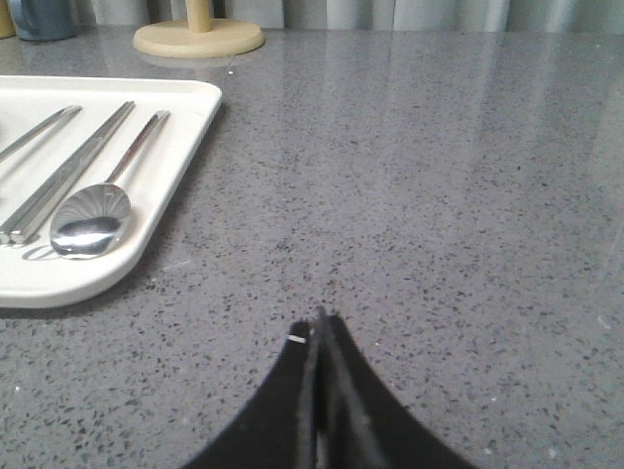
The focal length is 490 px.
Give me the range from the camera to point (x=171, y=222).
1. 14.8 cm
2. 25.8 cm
2
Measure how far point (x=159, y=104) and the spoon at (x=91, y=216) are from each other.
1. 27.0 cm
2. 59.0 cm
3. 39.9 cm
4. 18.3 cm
4
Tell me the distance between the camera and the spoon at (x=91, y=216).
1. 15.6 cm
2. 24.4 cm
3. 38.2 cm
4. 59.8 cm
2
